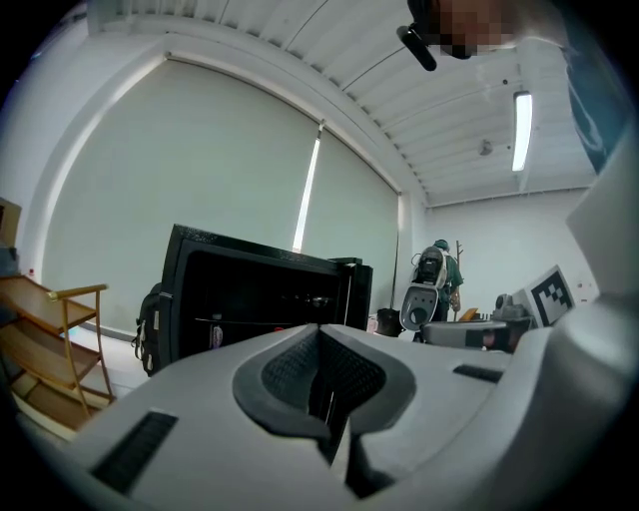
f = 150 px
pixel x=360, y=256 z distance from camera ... 1630 mm
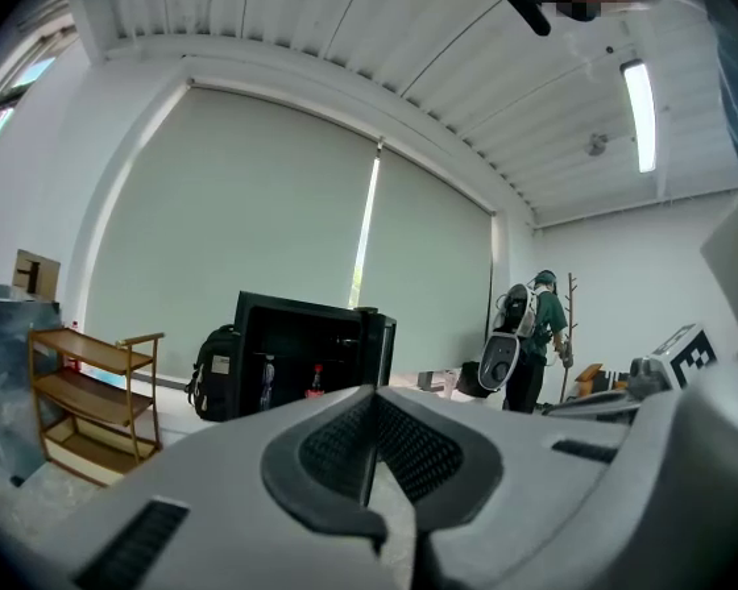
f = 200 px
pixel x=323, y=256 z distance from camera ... 1299 mm
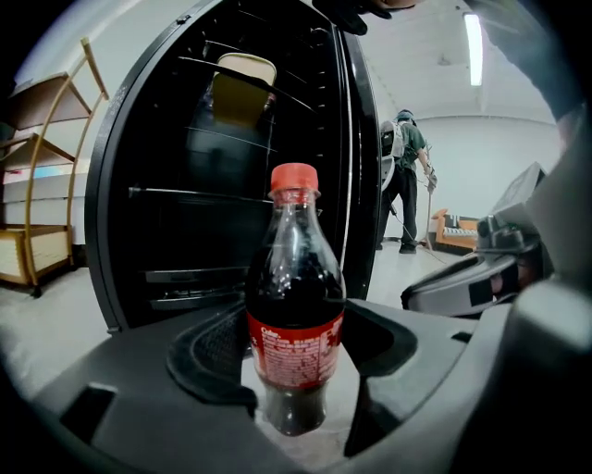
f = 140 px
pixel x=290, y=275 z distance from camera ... 60 mm
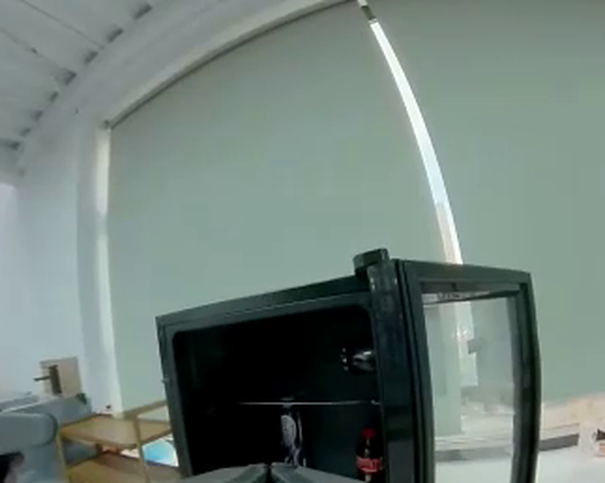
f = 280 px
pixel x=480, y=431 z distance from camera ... 342 mm
